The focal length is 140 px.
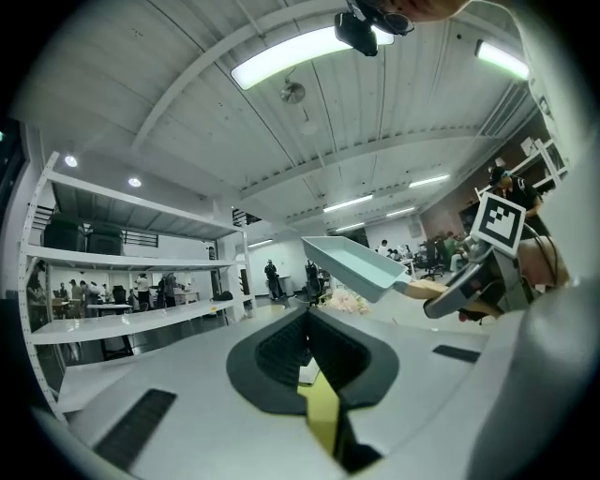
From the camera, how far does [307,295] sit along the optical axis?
4.896 metres

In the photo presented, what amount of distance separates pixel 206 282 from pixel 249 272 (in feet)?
9.664

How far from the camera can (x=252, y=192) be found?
250.7 cm

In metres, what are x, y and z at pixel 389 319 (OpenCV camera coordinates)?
(1.545, 1.419, 2.101)

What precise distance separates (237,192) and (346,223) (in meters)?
3.890

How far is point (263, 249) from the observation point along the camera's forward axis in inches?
213.25

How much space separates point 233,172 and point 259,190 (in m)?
0.546

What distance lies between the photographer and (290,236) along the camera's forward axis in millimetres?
5307

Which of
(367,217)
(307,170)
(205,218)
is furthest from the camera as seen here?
(367,217)

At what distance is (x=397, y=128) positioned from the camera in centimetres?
162.7

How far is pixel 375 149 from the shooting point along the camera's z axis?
6.133 feet

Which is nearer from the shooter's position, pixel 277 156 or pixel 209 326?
pixel 277 156

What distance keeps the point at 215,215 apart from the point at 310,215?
109.99 inches

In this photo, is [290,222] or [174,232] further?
[290,222]

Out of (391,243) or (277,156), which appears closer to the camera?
(277,156)

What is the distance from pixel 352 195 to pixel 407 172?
5.214 feet

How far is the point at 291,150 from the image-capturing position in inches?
75.35

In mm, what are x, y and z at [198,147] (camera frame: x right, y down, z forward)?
(-1353, -1197, 1405)

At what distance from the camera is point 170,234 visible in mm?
1298

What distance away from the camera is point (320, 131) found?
165.7 cm

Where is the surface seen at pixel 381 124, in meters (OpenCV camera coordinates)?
(1.135, -1.674, 1.560)

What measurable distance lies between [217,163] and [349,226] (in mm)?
4507

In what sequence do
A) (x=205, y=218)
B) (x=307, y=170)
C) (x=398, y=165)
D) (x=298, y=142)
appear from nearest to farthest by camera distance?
(x=205, y=218) → (x=298, y=142) → (x=307, y=170) → (x=398, y=165)
